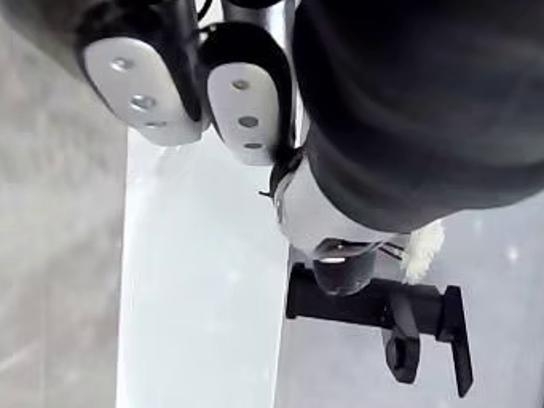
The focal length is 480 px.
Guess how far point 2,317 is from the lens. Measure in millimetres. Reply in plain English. Point 2,317 is at a depth of 118 mm.
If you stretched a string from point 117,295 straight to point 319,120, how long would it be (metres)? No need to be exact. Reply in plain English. The segment joining point 117,295 and point 319,120 has a length of 0.10 m.
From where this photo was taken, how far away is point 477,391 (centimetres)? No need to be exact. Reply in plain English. Measured from the camera, point 477,391 is 53 cm away.
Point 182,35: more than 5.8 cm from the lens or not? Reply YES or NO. YES
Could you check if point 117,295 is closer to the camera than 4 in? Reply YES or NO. NO
